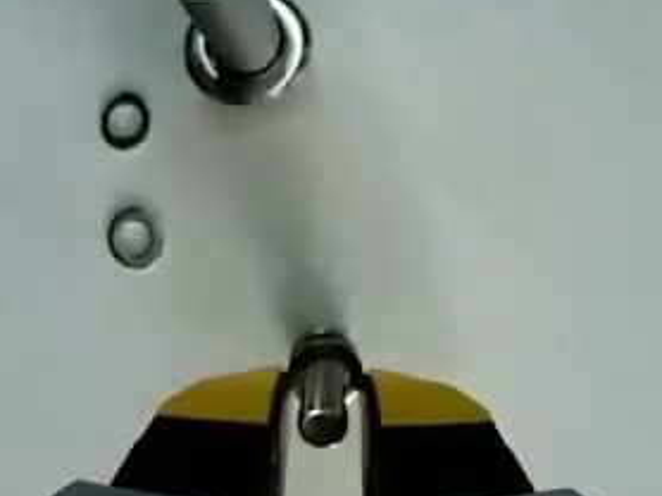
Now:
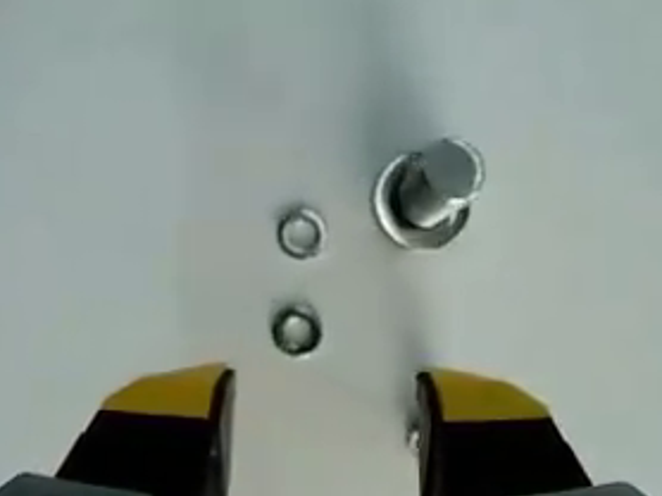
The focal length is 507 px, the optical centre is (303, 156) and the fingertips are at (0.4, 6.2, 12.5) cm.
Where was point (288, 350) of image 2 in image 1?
[126, 262]
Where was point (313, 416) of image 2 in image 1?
[169, 341]
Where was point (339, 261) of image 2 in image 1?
[170, 141]
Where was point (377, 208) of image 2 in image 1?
[198, 67]
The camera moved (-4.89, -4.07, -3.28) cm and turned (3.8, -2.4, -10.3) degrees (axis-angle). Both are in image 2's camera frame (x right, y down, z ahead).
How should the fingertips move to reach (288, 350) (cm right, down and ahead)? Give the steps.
Match in image 1: (126, 262)
Lens distortion: small
With the camera's turn undone = (126, 262) rotated by (-3.8, 2.4, 10.3) degrees = (128, 264)
Parallax in x = 128 − 288 = -160 px
Pixels from centre = 128 − 303 = -175 px
Depth = (focal length × move right − pixels from centre × move ahead) / parallax = (507 × (-4.89) − (-175) × (-3.28)) / (-160) = (-2479.23 − 574) / (-160) = -3053.23 / (-160) = 19.1 cm
Right of the camera ≈ -0.6 cm
Down from the camera ≈ 7.7 cm
Offset = (right, down, depth) − fingertips = (-0.6, 7.7, 19.1) − (0.4, 6.2, 12.5) = (-1.0, 1.5, 6.6) cm
Would closing now pinch that exact spot? no
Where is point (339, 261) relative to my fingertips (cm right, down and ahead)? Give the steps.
Match in image 1: (170, 141)
Lens distortion: small
With the camera's turn undone = (170, 141) rotated by (-3.8, 2.4, 10.3) degrees = (194, 153)
Parallax in x = 194 − 339 = -145 px
Pixels from centre = 194 − 303 = -109 px
Depth = (focal length × move right − pixels from centre × move ahead) / parallax = (507 × (-4.89) − (-109) × (-3.28)) / (-145) = (-2479.23 − 357.52) / (-145) = -2836.75 / (-145) = 19.6 cm
Right of the camera = (x − centre x) × depth / focal length = (339 − 303) × 19.6 / 507 = 1.4 cm
Down from the camera = (y − centre y) × depth / focal length = (261 − 156) × 19.6 / 507 = 4.1 cm
Offset = (right, down, depth) − fingertips = (1.4, 4.1, 19.6) − (0.4, 6.2, 12.5) = (1.0, -2.1, 7.1) cm
Would closing now pinch that exact spot? no
